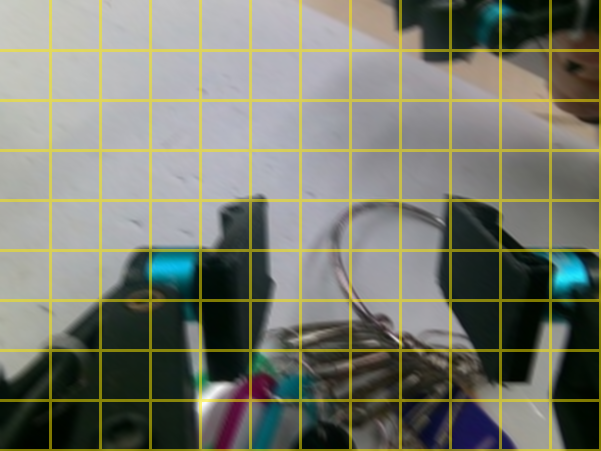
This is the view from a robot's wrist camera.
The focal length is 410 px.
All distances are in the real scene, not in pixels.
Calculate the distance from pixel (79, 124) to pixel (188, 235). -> 2.9 in
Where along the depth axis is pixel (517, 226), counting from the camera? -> 8.2 in
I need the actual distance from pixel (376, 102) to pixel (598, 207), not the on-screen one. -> 5.9 in
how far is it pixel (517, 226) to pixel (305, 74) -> 5.9 in
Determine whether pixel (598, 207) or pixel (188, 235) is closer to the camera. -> pixel (188, 235)
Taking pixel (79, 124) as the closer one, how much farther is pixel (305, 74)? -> 2.5 in
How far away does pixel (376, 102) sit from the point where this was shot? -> 9.7 in
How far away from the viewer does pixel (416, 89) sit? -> 10.5 in
